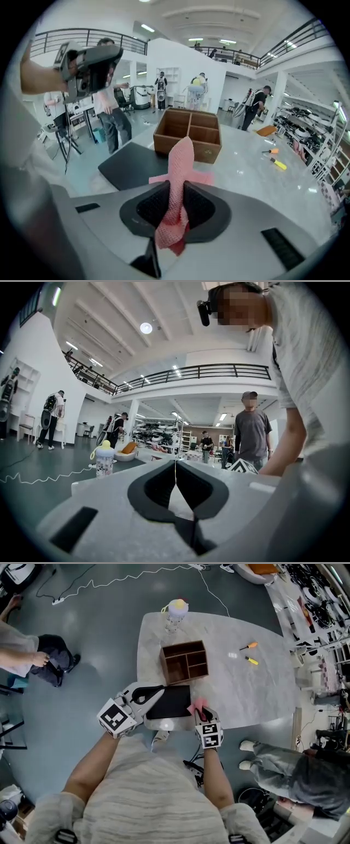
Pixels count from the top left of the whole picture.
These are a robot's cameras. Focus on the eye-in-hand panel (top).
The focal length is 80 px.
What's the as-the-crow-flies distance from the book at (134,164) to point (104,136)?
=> about 184.0 cm
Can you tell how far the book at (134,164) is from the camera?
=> about 21.1 cm
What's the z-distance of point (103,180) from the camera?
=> about 16.0 cm
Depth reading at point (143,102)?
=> about 325.9 cm
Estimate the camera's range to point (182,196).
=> about 9.5 cm
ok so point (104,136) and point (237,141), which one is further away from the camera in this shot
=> point (104,136)
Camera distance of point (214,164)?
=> about 23.6 cm
